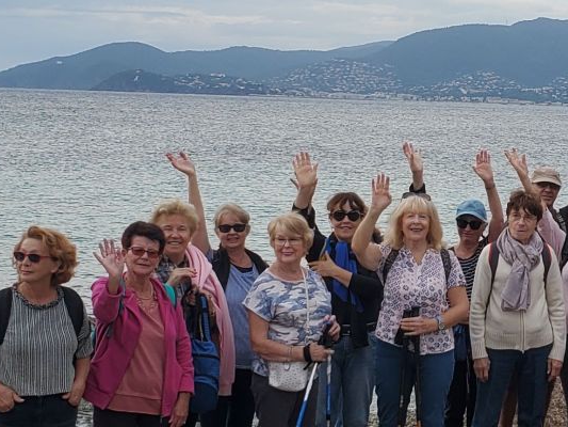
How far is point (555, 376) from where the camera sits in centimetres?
643

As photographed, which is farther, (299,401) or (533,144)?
(533,144)

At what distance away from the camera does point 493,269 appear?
6402mm

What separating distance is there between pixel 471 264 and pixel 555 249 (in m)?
0.65

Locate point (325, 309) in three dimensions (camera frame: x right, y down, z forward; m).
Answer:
(0.21, 0.47, 6.16)

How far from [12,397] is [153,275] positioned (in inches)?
31.6

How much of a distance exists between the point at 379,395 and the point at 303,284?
2.92 ft

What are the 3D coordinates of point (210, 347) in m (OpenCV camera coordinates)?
(-0.34, 0.65, 6.14)

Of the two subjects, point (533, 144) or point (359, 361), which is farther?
point (533, 144)

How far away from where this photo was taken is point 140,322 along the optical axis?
18.7 feet

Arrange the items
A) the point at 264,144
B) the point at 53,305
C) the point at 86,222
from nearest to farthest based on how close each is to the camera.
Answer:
the point at 53,305, the point at 86,222, the point at 264,144

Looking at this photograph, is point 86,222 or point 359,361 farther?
point 86,222

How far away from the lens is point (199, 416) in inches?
261

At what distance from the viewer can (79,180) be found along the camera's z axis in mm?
39834

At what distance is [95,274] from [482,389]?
13172 mm

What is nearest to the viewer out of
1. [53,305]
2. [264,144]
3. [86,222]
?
[53,305]

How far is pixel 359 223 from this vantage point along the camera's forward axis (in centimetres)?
645

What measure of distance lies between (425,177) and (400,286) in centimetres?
3805

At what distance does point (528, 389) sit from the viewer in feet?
21.3

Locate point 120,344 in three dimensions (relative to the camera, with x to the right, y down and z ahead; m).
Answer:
(-0.71, 0.58, 5.69)

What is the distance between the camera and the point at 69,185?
125 ft

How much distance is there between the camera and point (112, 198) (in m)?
34.2

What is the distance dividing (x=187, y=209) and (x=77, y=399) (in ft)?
3.65
